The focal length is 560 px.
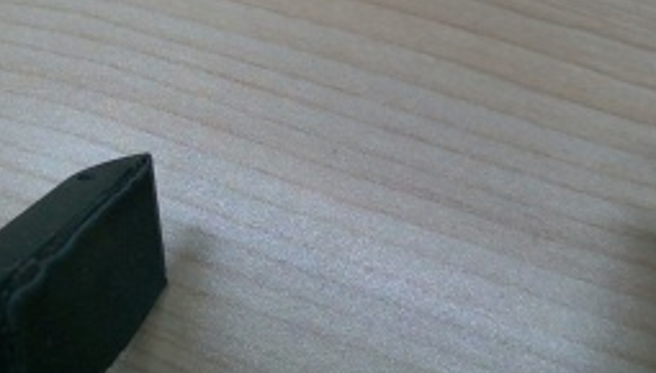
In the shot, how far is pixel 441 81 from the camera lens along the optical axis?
0.369 feet

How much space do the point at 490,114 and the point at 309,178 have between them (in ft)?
0.124

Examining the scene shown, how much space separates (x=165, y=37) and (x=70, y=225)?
66mm

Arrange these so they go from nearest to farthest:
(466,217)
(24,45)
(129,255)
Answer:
(129,255) → (466,217) → (24,45)

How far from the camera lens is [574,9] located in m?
0.116

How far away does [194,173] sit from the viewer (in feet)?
0.359

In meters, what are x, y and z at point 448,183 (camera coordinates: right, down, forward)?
(0.023, -0.001, 0.104)

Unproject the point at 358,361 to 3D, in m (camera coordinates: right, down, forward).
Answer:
(0.005, 0.029, 0.095)

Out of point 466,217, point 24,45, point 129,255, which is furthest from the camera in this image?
point 24,45

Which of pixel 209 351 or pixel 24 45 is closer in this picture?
pixel 209 351

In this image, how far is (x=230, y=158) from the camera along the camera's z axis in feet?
0.361

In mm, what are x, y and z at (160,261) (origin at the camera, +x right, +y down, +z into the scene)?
(-28, 12, 99)

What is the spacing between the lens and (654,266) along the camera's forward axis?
96mm

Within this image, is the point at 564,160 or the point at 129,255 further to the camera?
the point at 564,160

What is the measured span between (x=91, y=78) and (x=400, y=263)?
0.244 feet

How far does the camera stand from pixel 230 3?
124mm

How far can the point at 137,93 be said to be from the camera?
11.7cm

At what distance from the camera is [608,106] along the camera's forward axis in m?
0.107

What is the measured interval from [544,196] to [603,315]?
0.023 metres

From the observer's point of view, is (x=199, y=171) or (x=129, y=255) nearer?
(x=129, y=255)

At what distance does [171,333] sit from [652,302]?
0.082 m

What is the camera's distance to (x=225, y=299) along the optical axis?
100mm
